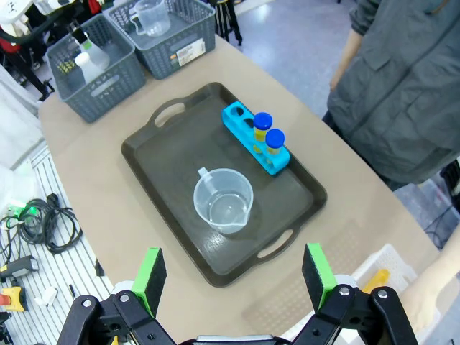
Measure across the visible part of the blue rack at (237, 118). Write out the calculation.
Real span ≈ 17.4 cm
Opposite edges: (227, 106), (283, 167)
Span in the image = √((283 − 227)² + (167 − 106)²) = 83 px
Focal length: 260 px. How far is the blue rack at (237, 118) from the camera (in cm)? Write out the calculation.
Distance from the camera = focal length × real span / span in the image = 260 × 17.4 / 83 = 54.5 cm
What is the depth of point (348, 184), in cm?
52.2
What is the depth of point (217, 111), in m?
0.605
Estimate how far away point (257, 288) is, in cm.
46.4
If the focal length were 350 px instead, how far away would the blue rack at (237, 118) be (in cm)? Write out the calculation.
Distance from the camera = focal length × real span / span in the image = 350 × 17.4 / 83 = 73.4 cm
